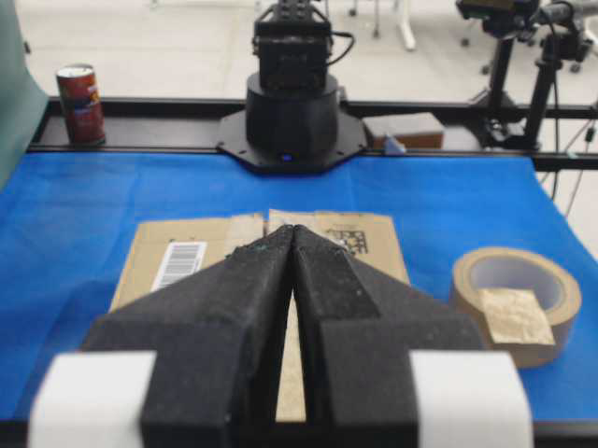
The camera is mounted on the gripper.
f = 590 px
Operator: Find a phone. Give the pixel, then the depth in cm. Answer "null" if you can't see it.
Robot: null
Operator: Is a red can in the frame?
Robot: yep
